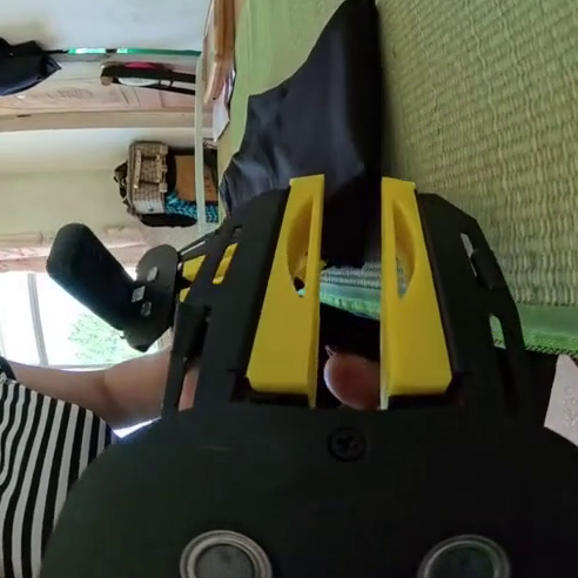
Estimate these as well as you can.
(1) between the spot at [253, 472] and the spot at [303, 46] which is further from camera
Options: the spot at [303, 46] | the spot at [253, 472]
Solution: the spot at [303, 46]
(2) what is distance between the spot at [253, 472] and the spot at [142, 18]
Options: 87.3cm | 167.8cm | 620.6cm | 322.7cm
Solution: 167.8cm
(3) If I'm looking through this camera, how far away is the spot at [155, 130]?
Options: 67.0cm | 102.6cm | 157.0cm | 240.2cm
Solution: 240.2cm
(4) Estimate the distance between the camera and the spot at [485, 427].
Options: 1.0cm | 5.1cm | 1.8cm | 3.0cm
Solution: 5.1cm
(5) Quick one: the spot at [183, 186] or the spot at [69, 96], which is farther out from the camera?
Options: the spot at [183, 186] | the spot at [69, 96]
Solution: the spot at [183, 186]
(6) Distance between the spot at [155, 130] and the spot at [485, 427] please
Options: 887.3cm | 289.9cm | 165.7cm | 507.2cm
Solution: 289.9cm
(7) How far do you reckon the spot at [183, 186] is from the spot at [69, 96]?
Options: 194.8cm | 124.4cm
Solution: 124.4cm
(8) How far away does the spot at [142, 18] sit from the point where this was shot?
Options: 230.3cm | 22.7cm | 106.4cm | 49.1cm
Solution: 106.4cm
